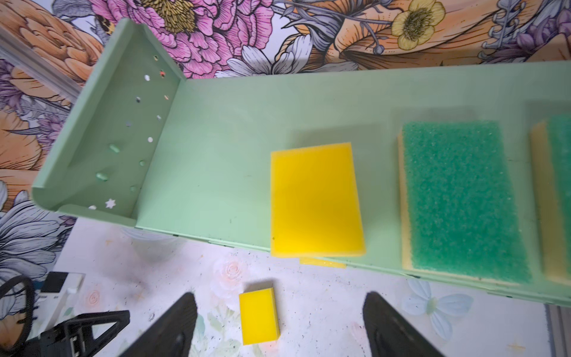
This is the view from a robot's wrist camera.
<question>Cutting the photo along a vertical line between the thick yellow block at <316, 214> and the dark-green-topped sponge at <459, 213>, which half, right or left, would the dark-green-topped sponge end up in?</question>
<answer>Right.</answer>
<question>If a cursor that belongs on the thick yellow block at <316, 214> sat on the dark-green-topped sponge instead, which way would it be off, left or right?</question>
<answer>Right.</answer>
